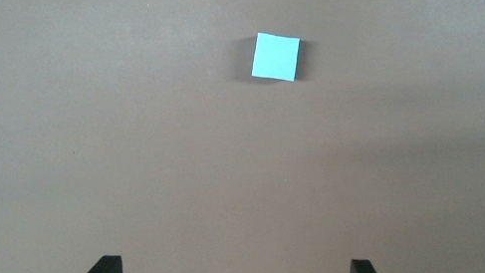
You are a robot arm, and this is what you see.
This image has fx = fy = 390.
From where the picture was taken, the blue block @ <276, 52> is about 53.4 centimetres away.
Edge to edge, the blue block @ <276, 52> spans 5.7 centimetres.
